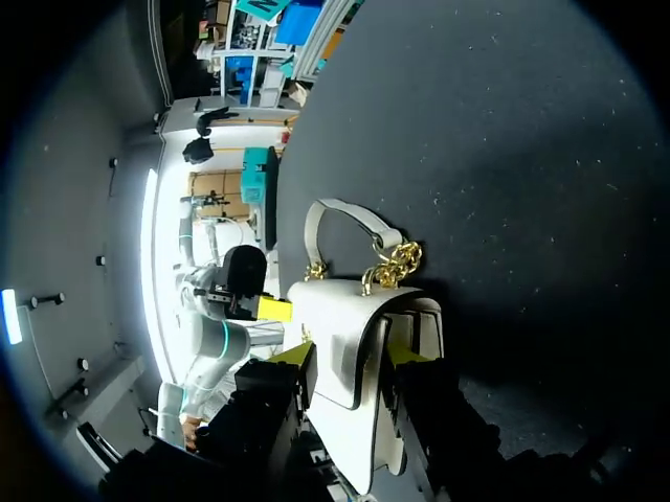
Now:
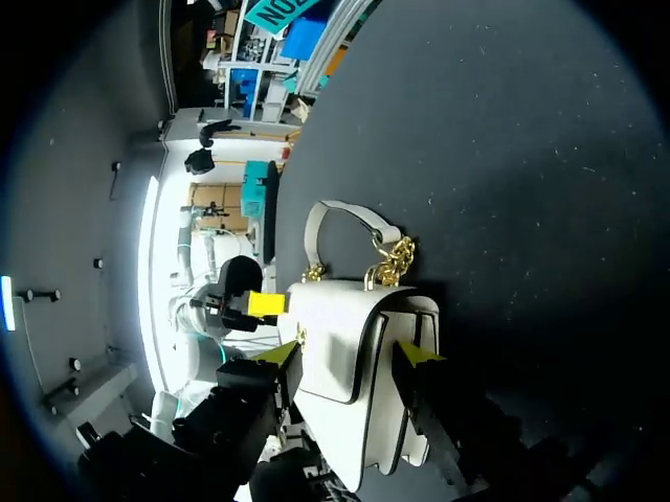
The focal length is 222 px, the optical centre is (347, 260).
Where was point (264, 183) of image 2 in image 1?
[263, 169]
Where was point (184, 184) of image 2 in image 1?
[183, 174]
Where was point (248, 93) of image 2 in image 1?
[244, 80]
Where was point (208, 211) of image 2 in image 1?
[209, 200]
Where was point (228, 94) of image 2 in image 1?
[224, 82]
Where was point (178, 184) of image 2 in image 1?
[177, 175]
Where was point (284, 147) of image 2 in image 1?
[283, 132]
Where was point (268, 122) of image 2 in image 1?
[266, 108]
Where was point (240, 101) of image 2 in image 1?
[236, 89]
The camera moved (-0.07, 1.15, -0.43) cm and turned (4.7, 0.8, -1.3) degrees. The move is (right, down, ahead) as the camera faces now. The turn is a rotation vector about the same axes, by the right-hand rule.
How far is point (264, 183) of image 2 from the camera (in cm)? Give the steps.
Match in image 1: (263, 169)
Lens distortion: too large to triangulate
Depth by eye ~ 132.1 cm
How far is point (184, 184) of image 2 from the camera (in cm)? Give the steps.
Match in image 1: (183, 174)
Lens distortion: too large to triangulate
Depth by eye ~ 271.8 cm
